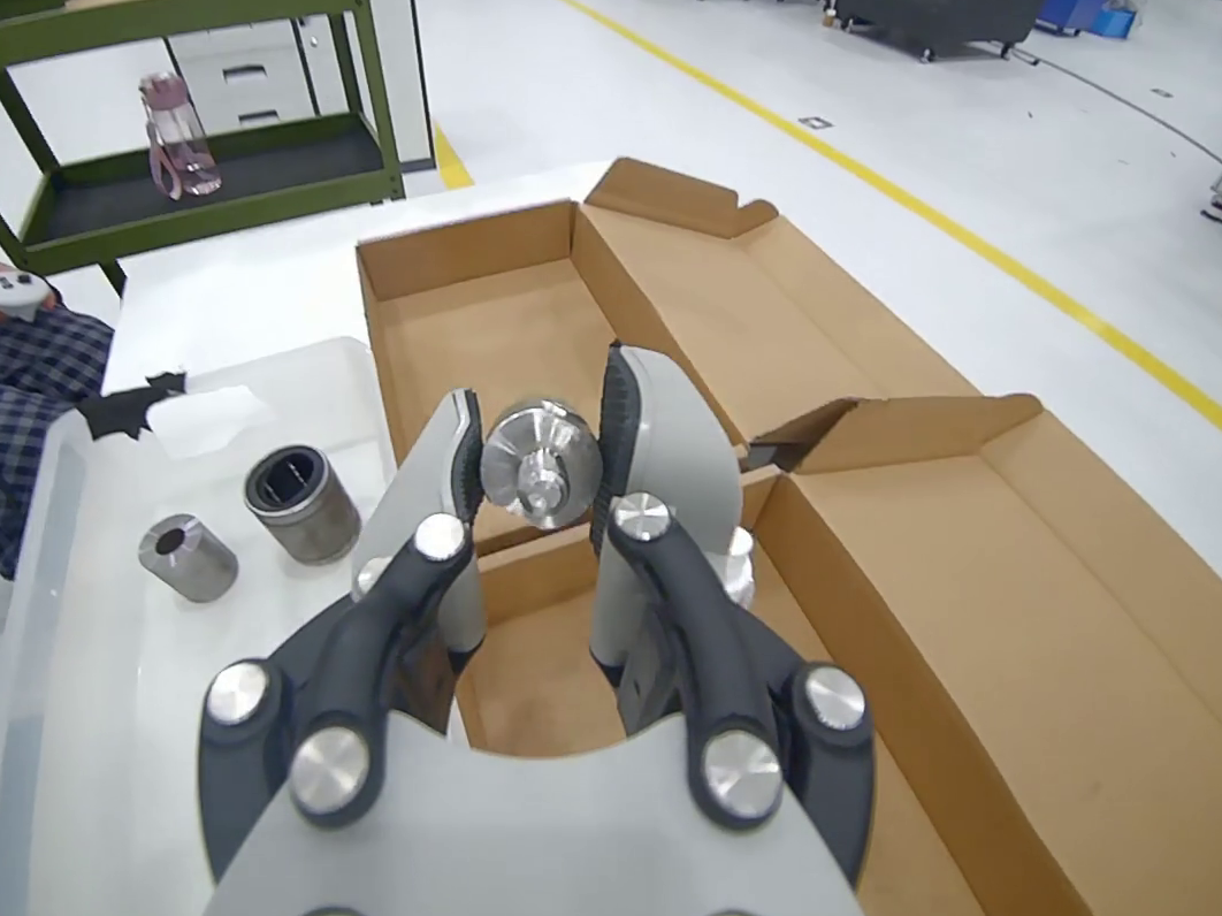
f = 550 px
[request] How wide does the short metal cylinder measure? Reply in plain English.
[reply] I'd put it at 3.8cm.
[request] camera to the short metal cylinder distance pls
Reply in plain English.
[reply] Roughly 32.4cm from the viewpoint.
